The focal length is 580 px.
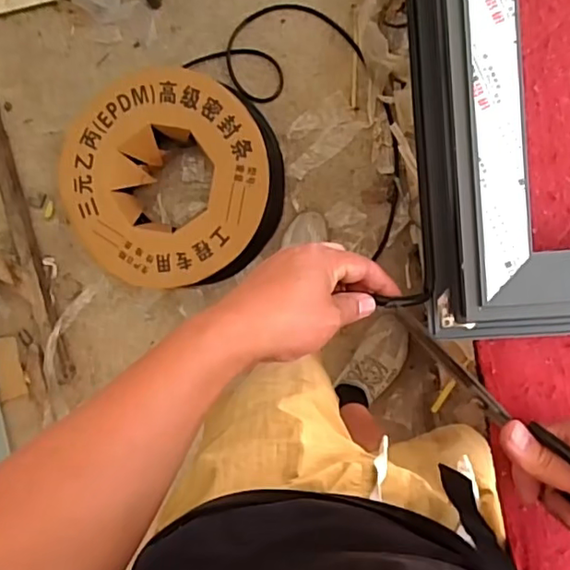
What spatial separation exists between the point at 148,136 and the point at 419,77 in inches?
35.69

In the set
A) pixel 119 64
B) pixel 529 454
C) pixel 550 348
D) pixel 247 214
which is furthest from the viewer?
pixel 119 64

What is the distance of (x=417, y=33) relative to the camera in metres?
0.473

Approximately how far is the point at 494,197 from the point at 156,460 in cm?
29.3

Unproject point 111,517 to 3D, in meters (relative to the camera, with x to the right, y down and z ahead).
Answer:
(-0.094, 0.127, 0.316)

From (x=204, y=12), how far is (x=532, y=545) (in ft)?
4.210

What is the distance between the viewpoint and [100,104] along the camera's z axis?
49.52 inches

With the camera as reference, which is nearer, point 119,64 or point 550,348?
point 550,348

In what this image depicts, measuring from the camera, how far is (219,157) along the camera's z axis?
1.230 metres

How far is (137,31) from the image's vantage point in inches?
54.68

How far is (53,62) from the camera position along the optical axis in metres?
1.424

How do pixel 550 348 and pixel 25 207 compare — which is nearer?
pixel 550 348

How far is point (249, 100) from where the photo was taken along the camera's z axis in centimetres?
131.4

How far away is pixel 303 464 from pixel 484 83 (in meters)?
0.363

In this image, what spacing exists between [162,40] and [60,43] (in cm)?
26.2

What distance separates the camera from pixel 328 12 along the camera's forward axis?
131.1 cm

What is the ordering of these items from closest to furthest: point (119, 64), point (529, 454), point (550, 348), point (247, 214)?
point (529, 454), point (550, 348), point (247, 214), point (119, 64)

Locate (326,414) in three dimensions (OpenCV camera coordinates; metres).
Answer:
(0.049, 0.155, 0.697)

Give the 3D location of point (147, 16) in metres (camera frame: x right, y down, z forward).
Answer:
(-0.326, -0.636, 1.376)

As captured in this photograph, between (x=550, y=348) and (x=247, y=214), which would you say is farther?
(x=247, y=214)

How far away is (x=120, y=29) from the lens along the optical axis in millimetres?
1395

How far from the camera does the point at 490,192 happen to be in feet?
1.385

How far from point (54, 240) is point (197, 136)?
0.463 meters
